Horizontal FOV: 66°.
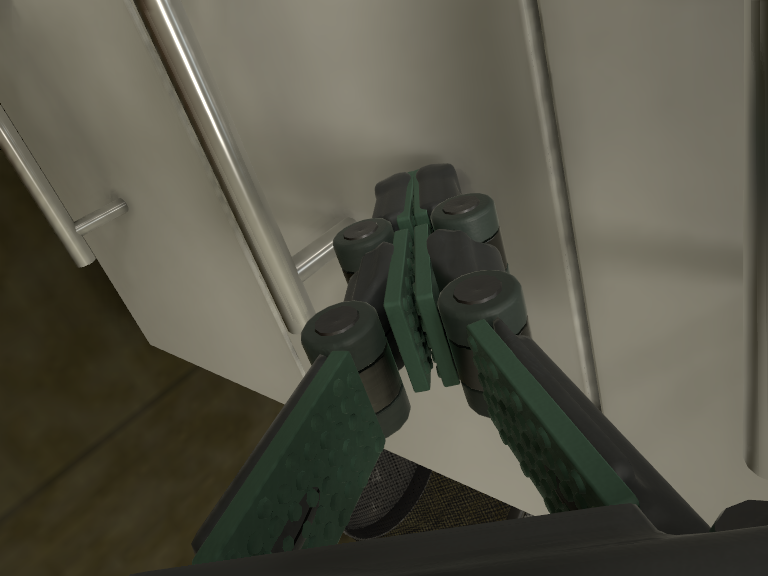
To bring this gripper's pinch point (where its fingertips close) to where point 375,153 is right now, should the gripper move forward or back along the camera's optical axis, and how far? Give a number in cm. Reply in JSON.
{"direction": "forward", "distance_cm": 2.9}

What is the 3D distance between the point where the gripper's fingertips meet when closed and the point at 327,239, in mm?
57

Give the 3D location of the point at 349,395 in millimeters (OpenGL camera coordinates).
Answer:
(-6, -19, -107)

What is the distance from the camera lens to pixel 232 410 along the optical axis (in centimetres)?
64.2

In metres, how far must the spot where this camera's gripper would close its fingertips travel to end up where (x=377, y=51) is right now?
0.055

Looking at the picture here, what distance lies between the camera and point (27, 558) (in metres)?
0.509

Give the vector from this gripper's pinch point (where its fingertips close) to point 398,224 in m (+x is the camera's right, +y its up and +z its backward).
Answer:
(-0.008, 0.000, 0.018)

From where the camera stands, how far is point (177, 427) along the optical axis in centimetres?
59.7

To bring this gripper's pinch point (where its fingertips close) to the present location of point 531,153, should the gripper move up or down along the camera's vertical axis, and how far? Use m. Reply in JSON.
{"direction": "up", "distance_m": 0.020}

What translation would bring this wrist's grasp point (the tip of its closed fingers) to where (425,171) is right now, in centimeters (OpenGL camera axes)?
(0.1, 1.7, -0.1)

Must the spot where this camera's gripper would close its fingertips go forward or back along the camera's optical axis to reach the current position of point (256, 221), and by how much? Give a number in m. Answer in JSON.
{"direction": "forward", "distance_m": 0.021}

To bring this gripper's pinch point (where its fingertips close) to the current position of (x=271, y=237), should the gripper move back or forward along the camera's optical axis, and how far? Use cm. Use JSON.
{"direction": "forward", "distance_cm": 2.5}

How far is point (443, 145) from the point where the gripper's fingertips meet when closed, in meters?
0.028

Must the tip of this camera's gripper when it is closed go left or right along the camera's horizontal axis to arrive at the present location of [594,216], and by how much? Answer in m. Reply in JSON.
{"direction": "right", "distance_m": 0.045}

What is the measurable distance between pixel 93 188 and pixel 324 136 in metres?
0.248

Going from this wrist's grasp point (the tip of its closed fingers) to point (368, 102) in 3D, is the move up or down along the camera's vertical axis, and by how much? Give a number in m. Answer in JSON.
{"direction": "up", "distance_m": 0.042}

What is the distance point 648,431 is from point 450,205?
105 mm

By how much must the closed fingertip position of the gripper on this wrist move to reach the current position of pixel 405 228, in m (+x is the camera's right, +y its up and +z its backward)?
(-0.006, -0.001, 0.017)

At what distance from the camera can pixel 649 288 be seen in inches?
6.26

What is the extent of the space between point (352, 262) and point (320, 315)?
2.9 cm
